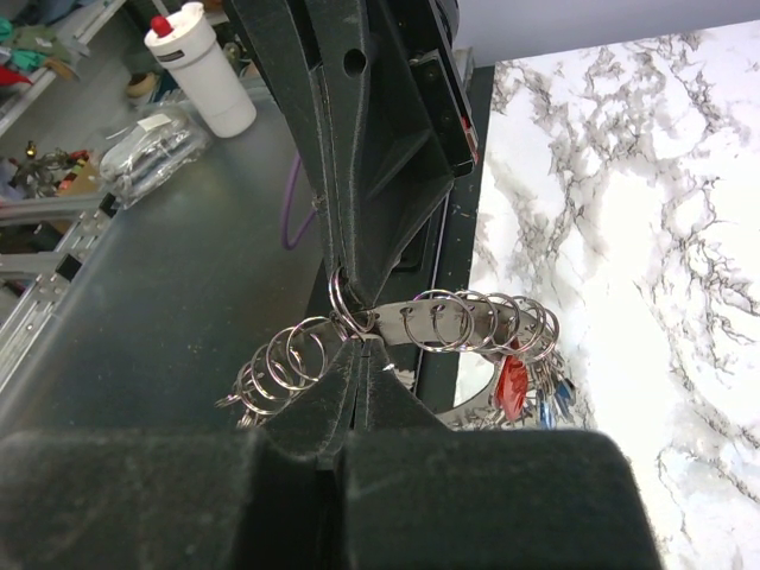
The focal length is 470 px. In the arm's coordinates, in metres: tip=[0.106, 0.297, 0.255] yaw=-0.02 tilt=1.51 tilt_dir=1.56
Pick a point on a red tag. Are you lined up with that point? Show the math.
Red tag: pixel (511, 394)
Going straight down, the gripper lands at: (464, 506)
Error right in the picture: about 0.044 m
Error up in the picture: about -0.001 m
Picture right, in the arm's axes = (cos(yaw), sin(yaw)) = (cos(-0.02), sin(-0.02)) = (1.000, -0.020)
Picture up, in the arm's axes = (-sin(yaw), cos(yaw)) = (0.020, 1.000)
Move = error right * picture right + error up * picture up = 0.044 * (1.000, -0.020) + (-0.001) * (0.020, 1.000) = (0.044, -0.002) m
Goal = tip + move = (0.106, 0.297) + (0.044, -0.002) = (0.150, 0.295) m
Distance to move = sqrt(0.044^2 + (-0.002)^2) = 0.044 m
Lined up (within 0.02 m)? 0.044 >= 0.02, so no
